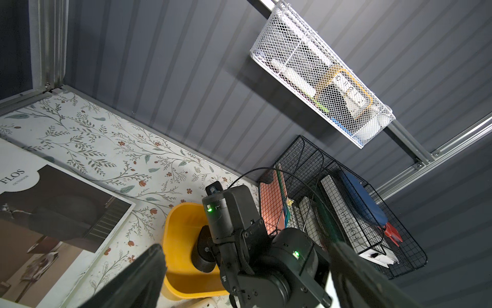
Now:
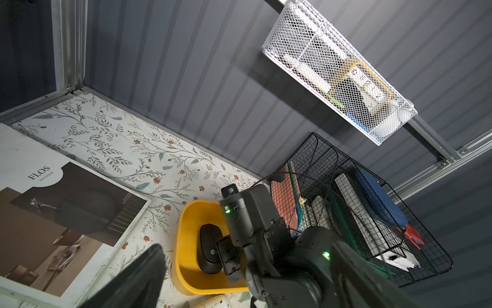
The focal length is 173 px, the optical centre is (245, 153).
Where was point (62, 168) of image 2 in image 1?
[39, 171]
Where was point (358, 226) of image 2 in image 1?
[342, 226]
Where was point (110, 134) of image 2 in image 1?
[92, 136]
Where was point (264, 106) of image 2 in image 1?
[252, 109]
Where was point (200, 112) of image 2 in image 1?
[188, 113]
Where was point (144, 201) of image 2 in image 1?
[129, 205]
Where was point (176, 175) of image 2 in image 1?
[163, 177]
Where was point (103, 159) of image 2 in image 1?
[84, 161]
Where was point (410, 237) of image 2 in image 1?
[390, 235]
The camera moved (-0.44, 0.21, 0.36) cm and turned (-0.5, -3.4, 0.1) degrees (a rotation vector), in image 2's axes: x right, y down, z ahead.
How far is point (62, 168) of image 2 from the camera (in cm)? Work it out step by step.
Same point in image 1: (39, 171)
Lens distortion: small
Without the rotation = (39, 171) rotated by (0.5, 3.4, -0.1) degrees = (62, 169)
Parallax in y = 169 - 168 = 1 px, too small to triangulate
Depth: about 30.2 cm
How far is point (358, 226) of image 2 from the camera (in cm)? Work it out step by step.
Same point in image 1: (342, 226)
Lens distortion: small, but non-square pixels can throw off triangulation
Depth: about 53.0 cm
